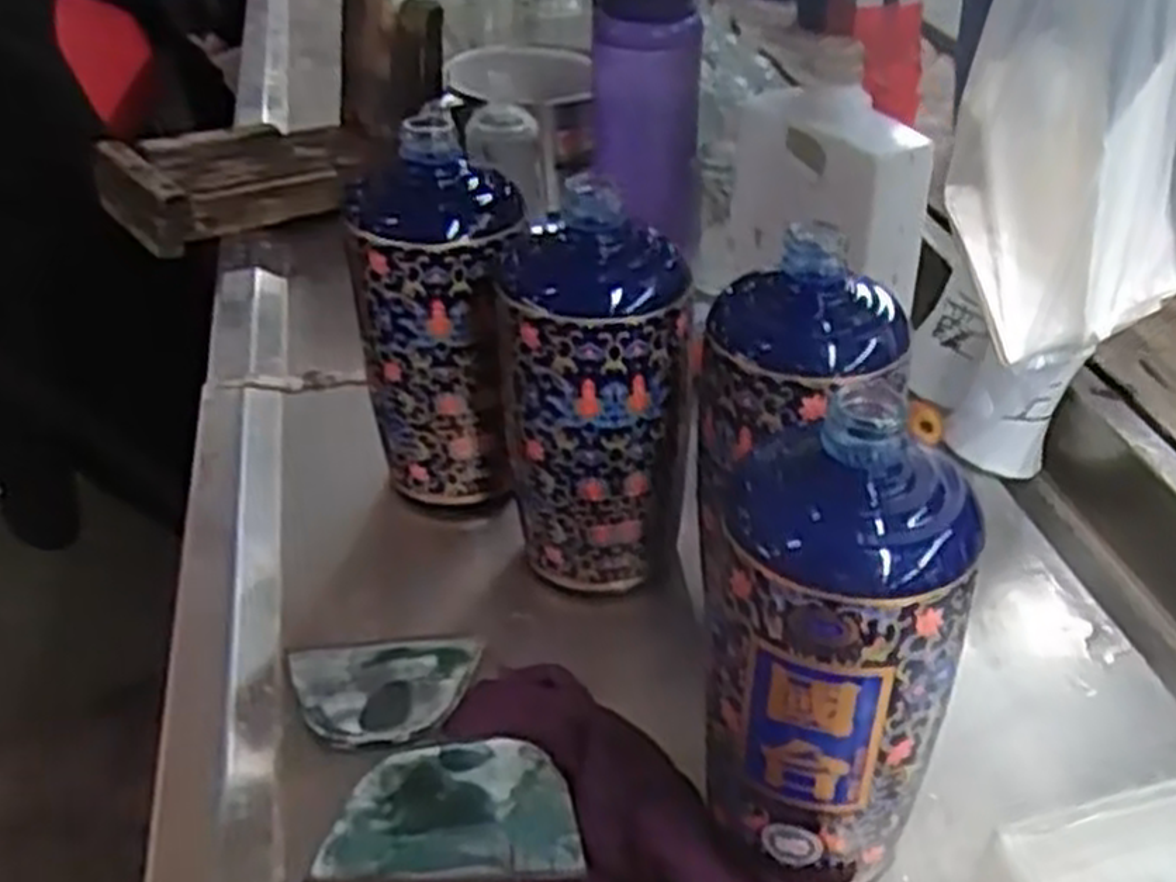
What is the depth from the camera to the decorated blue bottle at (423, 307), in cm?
54.7
